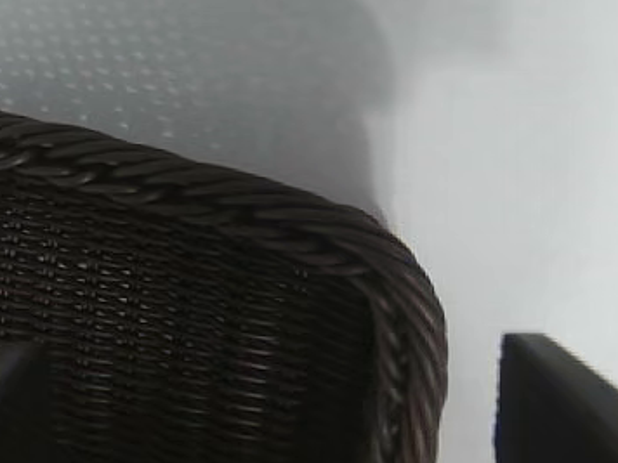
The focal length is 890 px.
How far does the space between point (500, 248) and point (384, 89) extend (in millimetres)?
66

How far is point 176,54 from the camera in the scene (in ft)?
1.062

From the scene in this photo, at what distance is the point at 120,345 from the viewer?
0.342 metres

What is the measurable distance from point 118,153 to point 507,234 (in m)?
0.134

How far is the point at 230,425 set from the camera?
1.088 ft

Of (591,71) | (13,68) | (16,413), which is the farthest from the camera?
(13,68)

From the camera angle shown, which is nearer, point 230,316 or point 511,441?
point 511,441

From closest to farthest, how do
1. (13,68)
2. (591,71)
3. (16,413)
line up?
(16,413), (591,71), (13,68)

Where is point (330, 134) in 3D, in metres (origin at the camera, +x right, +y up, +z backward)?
(0.008, 0.034, -0.309)

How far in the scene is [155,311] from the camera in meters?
0.336

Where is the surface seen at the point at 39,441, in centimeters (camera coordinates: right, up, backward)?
(-3.5, -2.7, -11.5)

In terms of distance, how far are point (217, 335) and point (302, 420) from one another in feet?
0.142

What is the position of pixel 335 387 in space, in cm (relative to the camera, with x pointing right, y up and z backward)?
(0.9, -5.5, -31.8)

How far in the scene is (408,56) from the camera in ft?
0.979

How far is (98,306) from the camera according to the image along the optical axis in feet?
1.124

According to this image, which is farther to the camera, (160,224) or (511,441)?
(160,224)

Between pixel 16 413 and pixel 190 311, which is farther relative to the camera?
pixel 190 311

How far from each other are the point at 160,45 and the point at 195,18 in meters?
0.017

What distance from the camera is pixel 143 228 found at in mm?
334

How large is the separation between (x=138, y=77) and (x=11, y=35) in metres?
0.059

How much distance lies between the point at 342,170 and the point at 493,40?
6.6 centimetres

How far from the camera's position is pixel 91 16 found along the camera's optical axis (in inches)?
13.07

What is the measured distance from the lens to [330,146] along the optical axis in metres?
0.310
